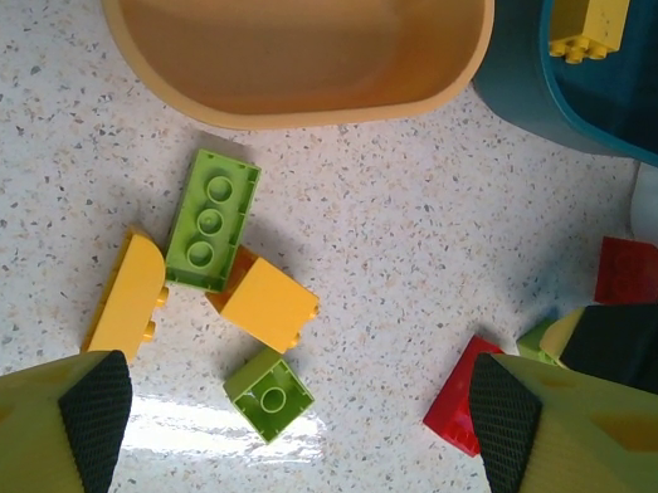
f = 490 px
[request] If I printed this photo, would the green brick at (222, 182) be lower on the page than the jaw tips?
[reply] No.
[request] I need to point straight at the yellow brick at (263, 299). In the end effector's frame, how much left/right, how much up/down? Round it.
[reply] Left by 1 inch, down by 3 inches.
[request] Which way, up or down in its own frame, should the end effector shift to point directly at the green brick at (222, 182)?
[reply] Go down.
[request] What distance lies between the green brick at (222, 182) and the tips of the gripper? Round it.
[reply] 6 inches.
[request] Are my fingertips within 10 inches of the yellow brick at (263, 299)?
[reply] Yes.
